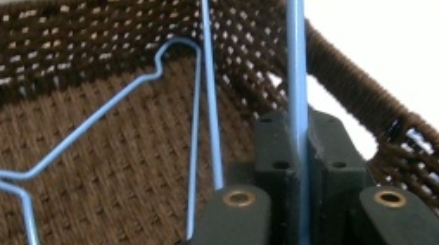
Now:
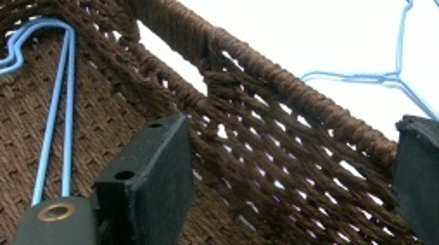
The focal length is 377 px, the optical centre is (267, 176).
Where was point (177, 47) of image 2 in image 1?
[357, 114]
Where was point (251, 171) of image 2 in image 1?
hidden
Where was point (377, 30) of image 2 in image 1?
out of view
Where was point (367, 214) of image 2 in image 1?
out of view
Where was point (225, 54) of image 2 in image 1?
[415, 135]
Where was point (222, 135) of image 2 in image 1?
hidden
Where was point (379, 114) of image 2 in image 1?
out of view
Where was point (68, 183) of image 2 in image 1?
hidden
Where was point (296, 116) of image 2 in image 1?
out of view
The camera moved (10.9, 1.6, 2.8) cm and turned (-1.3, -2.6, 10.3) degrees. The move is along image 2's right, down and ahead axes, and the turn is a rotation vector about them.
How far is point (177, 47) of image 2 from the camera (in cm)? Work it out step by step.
In image 1: (357, 114)
Lens distortion: small
Corrected for the turn = (357, 114) rotated by (1.3, 2.6, -10.3) degrees = (362, 88)
Shift in x = 362 - 177 = 185 px
Pixels from centre = 362 - 267 = 95 px
Depth = (focal length * move right - pixels from centre * move ahead) / shift = (377 * 10.9 - 95 * 2.8) / 185 = (4109.3 - 266) / 185 = 3843.3 / 185 = 20.8 cm
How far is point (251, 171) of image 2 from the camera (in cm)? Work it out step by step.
In image 1: hidden, so can't triangulate
Depth by eye ~ 20.7 cm
